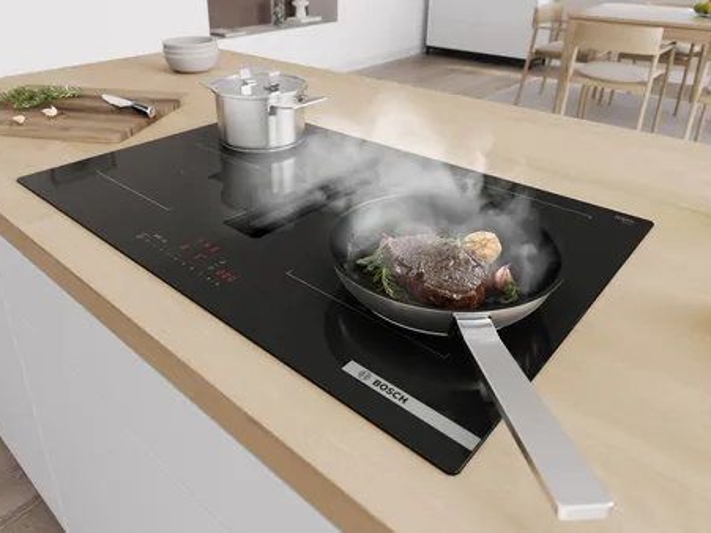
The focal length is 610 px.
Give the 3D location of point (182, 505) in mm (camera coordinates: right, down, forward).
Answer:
(-216, 297, 756)

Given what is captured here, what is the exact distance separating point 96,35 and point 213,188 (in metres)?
3.04

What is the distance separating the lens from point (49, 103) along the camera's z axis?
130 centimetres

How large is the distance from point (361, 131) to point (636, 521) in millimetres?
931

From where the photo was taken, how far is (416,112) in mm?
1380

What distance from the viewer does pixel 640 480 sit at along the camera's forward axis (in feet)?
1.58

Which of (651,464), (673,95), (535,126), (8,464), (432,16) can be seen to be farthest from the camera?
(432,16)

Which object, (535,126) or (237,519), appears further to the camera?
(535,126)

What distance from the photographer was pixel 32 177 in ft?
3.21

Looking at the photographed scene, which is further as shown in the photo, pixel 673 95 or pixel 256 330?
pixel 673 95

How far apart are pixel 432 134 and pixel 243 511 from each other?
83 cm

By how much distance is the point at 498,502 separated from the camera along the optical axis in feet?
1.51

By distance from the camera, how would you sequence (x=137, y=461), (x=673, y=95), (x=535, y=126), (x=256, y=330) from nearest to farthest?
(x=256, y=330), (x=137, y=461), (x=535, y=126), (x=673, y=95)

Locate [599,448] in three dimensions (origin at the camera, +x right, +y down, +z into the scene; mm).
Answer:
(198, 148, 509)

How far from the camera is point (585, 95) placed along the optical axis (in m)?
4.07

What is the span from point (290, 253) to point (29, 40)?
3.12 m

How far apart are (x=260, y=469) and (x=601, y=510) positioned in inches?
12.5

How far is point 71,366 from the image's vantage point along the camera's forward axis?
898mm

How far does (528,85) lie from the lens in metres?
5.45

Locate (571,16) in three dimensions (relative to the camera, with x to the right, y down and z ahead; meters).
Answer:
(1.26, -1.46, 3.65)

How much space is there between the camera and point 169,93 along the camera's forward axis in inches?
55.8

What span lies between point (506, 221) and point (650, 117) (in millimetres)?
4330
